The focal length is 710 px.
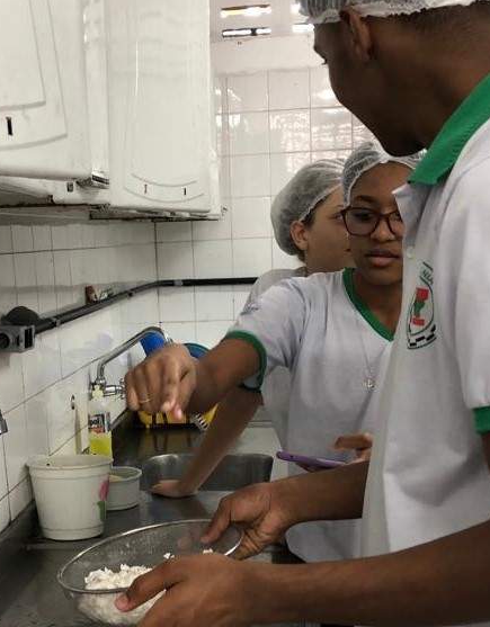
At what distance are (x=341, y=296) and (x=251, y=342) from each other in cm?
25

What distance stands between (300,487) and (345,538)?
411mm

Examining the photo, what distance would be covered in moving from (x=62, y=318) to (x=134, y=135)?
0.66 meters

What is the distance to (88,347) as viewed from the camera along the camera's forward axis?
220 centimetres

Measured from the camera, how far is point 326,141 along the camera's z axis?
3.18 meters

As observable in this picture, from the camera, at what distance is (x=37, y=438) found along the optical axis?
175 centimetres

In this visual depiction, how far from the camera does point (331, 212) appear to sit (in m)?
2.06

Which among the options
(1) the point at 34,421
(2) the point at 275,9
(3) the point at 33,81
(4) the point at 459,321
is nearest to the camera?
(4) the point at 459,321

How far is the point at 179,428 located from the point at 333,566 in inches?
82.7

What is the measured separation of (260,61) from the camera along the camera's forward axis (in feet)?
10.3

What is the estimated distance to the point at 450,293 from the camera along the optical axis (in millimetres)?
648

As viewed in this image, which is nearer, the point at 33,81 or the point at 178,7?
the point at 33,81

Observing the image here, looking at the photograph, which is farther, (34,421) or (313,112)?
(313,112)

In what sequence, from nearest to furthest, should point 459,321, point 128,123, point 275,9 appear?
1. point 459,321
2. point 128,123
3. point 275,9

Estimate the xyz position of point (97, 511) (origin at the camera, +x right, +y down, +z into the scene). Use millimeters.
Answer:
(-344, 461, 1674)

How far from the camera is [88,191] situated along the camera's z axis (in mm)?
1196

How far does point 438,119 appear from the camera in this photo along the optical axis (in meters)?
0.76

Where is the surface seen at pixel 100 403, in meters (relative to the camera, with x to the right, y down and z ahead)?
(-0.42, 0.26, 2.08)

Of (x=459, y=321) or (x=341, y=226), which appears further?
(x=341, y=226)

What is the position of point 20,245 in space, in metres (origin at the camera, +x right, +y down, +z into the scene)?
(-0.55, -0.17, 1.74)

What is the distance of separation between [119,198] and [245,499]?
0.61m

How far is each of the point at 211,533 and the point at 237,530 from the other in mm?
41

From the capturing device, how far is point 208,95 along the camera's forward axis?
1820 mm
